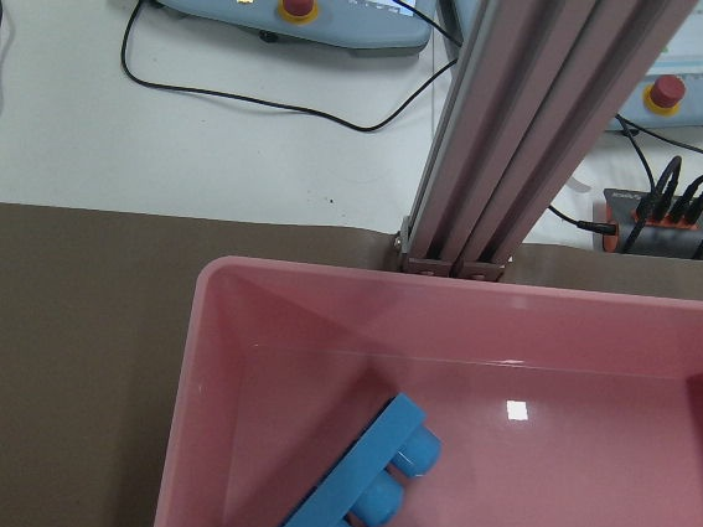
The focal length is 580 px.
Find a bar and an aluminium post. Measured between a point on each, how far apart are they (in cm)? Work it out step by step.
Bar: at (346, 496), depth ~ 28.4 cm
Aluminium post: at (534, 135), depth ~ 23.6 cm
Difference across the image ~ 18.3 cm
Depth difference = 28.4 - 23.6 = 4.8 cm
Distance = sqrt(difference across the image**2 + depth difference**2) = sqrt(18.3**2 + 4.8**2) = 18.9 cm
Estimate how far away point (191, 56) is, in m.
0.541
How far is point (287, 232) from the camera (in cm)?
36.7
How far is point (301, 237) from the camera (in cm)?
36.7
